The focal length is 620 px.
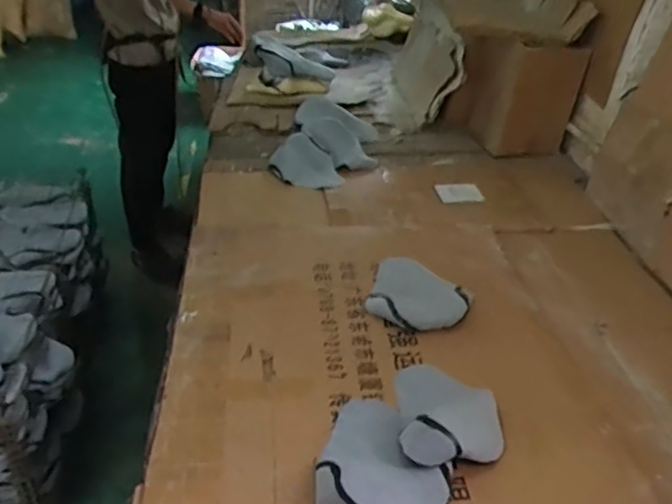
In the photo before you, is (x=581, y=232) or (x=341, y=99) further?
(x=341, y=99)

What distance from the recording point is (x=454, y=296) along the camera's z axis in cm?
134.7

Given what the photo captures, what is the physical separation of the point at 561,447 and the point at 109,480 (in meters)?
1.321

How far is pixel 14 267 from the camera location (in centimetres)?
207.0

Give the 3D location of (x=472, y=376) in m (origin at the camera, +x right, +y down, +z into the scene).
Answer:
(0.261, 0.239, 1.191)

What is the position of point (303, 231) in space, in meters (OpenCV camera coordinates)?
(-0.084, -0.054, 1.623)

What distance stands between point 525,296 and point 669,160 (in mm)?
524

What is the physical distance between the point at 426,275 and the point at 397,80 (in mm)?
1206

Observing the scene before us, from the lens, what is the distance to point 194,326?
1334mm

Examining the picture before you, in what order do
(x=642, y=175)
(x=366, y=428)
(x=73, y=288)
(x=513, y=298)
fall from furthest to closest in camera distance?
1. (x=73, y=288)
2. (x=642, y=175)
3. (x=513, y=298)
4. (x=366, y=428)

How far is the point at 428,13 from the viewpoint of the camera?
2367mm

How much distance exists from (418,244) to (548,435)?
0.634 meters

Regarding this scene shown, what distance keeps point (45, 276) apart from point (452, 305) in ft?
4.004

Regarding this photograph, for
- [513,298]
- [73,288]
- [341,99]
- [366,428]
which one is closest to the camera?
[366,428]

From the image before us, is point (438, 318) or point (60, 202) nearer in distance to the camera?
point (438, 318)

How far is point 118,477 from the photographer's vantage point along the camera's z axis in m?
1.825

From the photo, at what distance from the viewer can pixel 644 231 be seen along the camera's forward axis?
1.597 m

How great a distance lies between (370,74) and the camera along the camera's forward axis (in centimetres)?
256.4

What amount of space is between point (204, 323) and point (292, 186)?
0.638m

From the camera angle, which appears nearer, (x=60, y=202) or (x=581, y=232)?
(x=581, y=232)

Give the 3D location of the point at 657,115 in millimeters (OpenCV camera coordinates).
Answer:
(838, -356, 1621)

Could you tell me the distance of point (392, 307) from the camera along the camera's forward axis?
52.25 inches

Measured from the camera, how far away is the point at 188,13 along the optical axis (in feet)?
7.488
